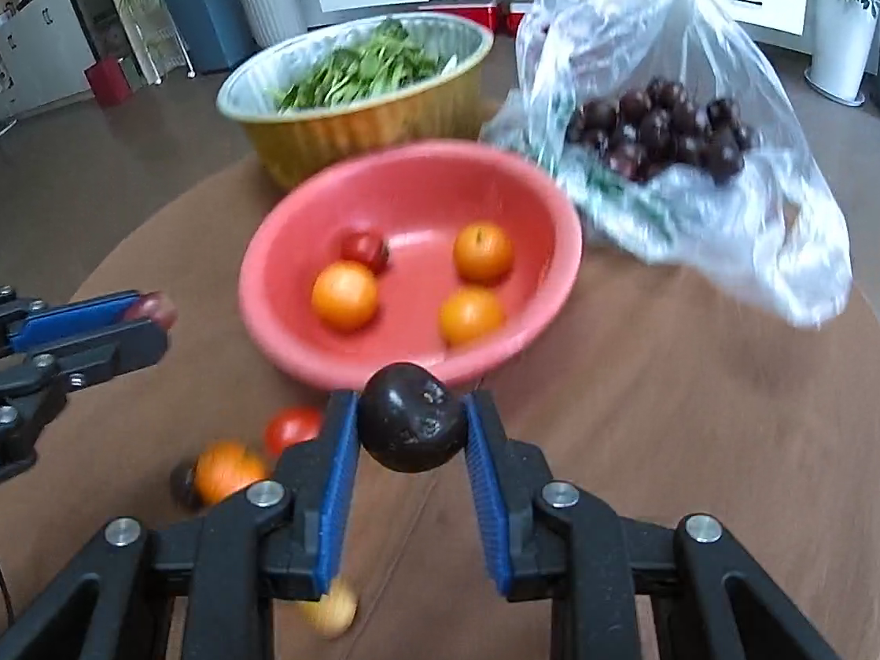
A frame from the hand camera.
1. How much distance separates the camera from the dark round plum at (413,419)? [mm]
110 millimetres
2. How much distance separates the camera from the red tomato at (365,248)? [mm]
317 millimetres
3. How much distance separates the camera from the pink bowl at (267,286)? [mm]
269 millimetres
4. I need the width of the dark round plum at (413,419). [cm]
2.8 centimetres
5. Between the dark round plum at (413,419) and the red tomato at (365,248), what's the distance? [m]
0.216 metres
